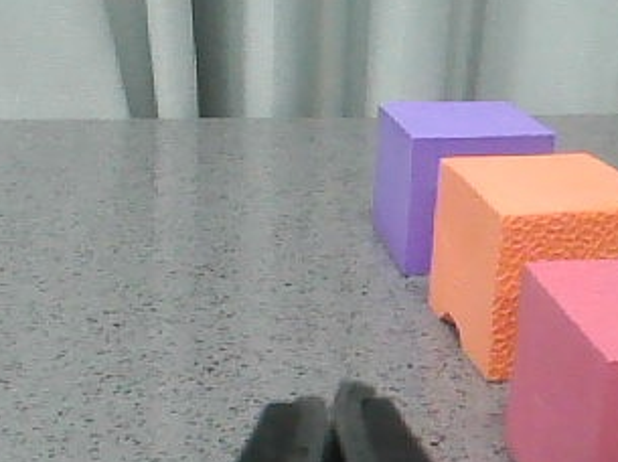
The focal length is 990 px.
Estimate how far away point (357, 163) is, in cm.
56.5
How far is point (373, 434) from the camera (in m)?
0.108
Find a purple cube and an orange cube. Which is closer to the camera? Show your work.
Purple cube: pixel (420, 132), depth ≈ 40.2 cm
Orange cube: pixel (511, 209), depth ≈ 31.5 cm
Comparison: 31.5 < 40.2
Closer to the camera: orange cube
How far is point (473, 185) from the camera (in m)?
0.338
